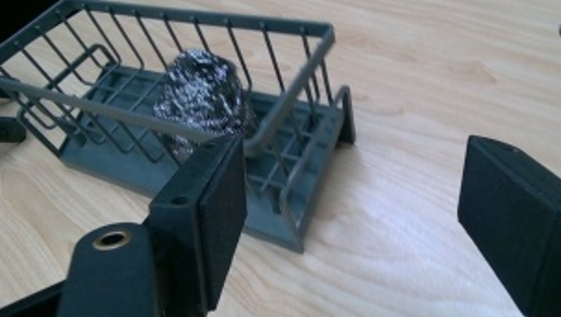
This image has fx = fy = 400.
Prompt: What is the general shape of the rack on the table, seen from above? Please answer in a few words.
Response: Roughly rectangular

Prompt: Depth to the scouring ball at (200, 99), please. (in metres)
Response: Around 0.226m

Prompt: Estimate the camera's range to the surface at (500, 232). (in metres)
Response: Around 0.080m

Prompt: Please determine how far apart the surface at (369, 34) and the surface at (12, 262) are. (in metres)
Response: Around 0.342m

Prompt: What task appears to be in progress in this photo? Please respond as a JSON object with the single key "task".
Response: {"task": "A gripper appears to be picking up or placing an item at a small rack"}

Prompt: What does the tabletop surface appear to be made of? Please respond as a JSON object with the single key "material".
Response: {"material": "wood or a wood-effect laminate"}

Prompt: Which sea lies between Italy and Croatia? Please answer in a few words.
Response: The Adriatic Sea

